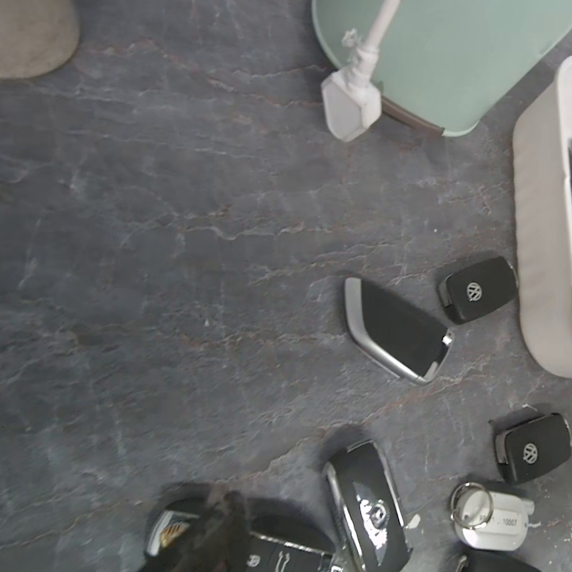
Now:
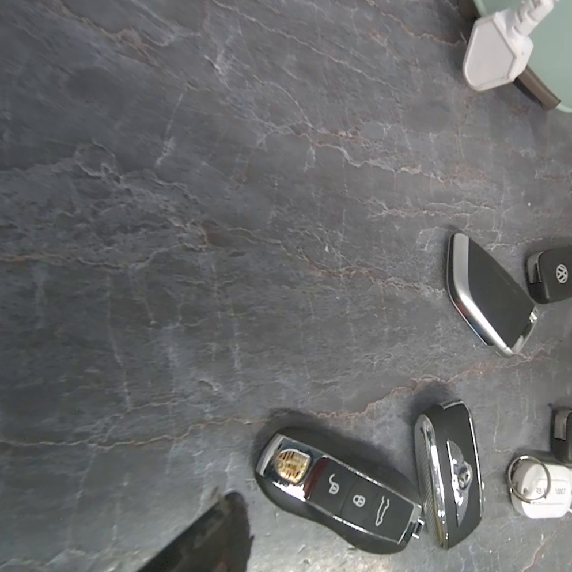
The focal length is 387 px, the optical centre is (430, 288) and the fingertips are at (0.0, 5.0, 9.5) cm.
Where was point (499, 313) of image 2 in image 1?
[403, 345]
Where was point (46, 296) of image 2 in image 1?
out of view
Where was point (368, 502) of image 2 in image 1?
[263, 560]
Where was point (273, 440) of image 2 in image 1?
[162, 517]
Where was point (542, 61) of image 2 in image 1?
[409, 98]
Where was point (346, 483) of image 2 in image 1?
[237, 546]
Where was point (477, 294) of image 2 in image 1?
[375, 332]
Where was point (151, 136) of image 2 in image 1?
[11, 263]
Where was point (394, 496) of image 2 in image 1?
[294, 549]
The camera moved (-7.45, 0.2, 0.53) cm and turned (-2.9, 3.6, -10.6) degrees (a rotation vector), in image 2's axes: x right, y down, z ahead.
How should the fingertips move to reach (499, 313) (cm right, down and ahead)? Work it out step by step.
In image 1: (403, 345)
Lens distortion: small
Corrected for the turn = (403, 345) rotated by (2.9, -3.6, 10.6) degrees = (371, 317)
Disparity in x = 371 - 499 = -128 px
Pixels from centre = 371 - 430 = -59 px
Depth = (focal length * move right - pixels from centre * move ahead) / disparity = (387 * (-7.45) - (-59) * 0.53) / (-128) = (-2883.15 - (-31.27)) / (-128) = -2851.88 / (-128) = 22.3 cm
Right of the camera = (x - centre x) * depth / focal length = (499 - 430) * 22.3 / 387 = 4.0 cm
Down from the camera = (y - centre y) * depth / focal length = (313 - 288) * 22.3 / 387 = 1.4 cm
Offset = (right, down, depth) - fingertips = (4.0, 1.4, 22.3) - (0.0, 5.0, 9.5) = (4.0, -3.6, 12.8) cm
Between the fingers? no
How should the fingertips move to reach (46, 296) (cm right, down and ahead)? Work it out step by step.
In image 1: out of view, so can't triangulate
Depth: about 12.2 cm
Right of the camera = (x - centre x) * depth / focal length = (46 - 430) * 12.2 / 387 = -12.1 cm
Down from the camera = (y - centre y) * depth / focal length = (296 - 288) * 12.2 / 387 = 0.3 cm
Offset = (right, down, depth) - fingertips = (-12.1, 0.3, 12.2) - (0.0, 5.0, 9.5) = (-12.1, -4.7, 2.7) cm
Between the fingers? no
